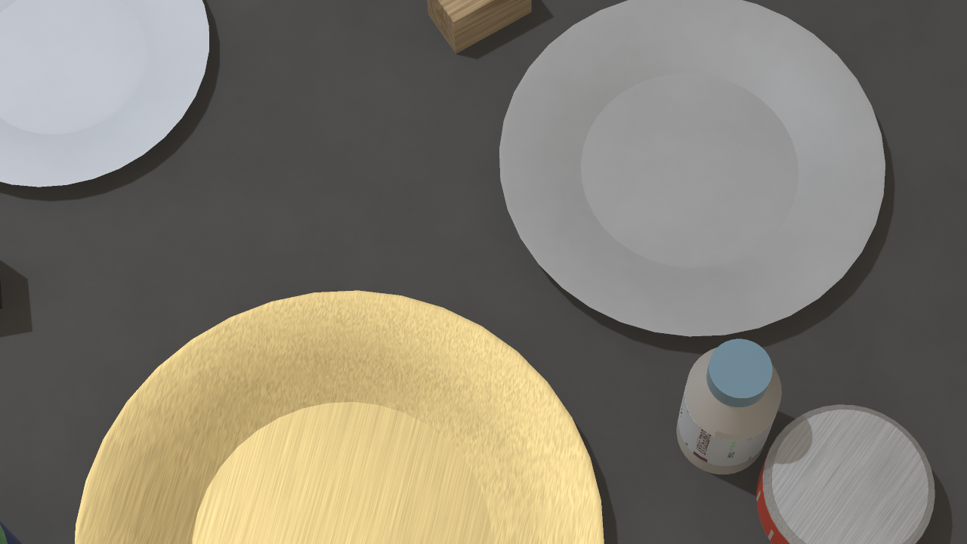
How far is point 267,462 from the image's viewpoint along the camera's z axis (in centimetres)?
93.3

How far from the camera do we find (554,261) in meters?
0.961

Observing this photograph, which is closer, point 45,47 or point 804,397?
point 804,397

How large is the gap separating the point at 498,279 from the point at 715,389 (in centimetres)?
16.9

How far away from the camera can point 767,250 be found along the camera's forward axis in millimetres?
972

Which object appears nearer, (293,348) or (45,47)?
(293,348)

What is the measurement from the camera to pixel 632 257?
0.973 m

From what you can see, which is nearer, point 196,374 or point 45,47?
point 196,374

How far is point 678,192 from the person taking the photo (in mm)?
989

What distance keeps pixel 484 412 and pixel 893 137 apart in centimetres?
28.1

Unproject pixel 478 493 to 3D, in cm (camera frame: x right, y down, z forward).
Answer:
(-0.3, 11.4, 92.4)

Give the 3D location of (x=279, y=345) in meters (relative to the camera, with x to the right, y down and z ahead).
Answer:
(-0.107, 0.039, 0.947)

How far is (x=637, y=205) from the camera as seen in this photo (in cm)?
98.6

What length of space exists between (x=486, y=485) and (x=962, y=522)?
0.243 m

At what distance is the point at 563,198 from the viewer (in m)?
0.984

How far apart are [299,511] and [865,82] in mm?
398

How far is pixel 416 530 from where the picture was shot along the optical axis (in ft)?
3.008
